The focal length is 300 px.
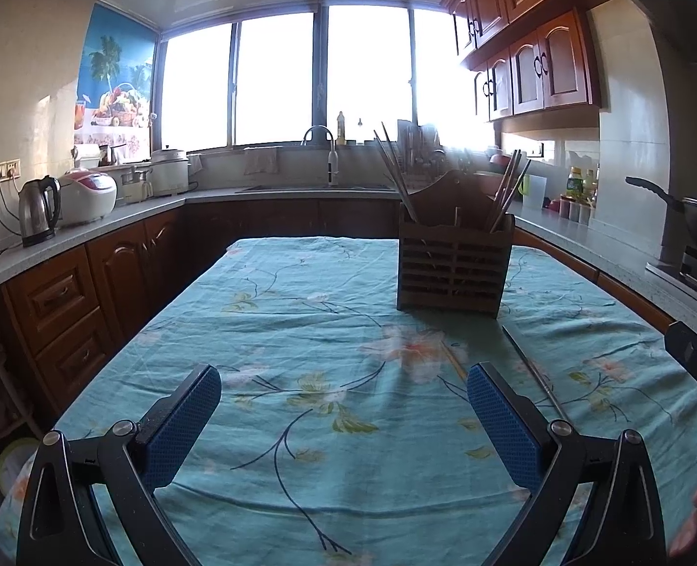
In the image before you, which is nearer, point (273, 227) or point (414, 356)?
point (414, 356)

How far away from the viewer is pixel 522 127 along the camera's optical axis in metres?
1.443

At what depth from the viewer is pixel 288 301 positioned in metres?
0.406

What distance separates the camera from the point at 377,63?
1.719 metres

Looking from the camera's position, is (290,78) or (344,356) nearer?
(344,356)

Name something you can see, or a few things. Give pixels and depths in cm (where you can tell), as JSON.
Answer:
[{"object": "metal chopstick", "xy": [533, 373], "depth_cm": 25.7}, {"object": "kettle", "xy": [37, 212]}, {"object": "wooden slatted utensil holder", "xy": [454, 269], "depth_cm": 36.1}]

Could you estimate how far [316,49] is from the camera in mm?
1670

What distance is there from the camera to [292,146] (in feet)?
5.810

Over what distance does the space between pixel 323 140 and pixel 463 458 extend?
190.0 centimetres

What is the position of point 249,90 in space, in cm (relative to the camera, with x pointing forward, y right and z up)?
(179.1, -71.3, 140.9)

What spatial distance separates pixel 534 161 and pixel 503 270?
164.2cm

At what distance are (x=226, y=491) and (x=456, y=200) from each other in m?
0.410

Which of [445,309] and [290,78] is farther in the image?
[290,78]

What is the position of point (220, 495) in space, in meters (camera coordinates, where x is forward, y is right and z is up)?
(0.143, -0.080, -0.135)

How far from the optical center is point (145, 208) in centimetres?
111.1

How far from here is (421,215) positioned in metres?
0.392

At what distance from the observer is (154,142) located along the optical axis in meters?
1.837

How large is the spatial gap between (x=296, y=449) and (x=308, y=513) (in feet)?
0.175
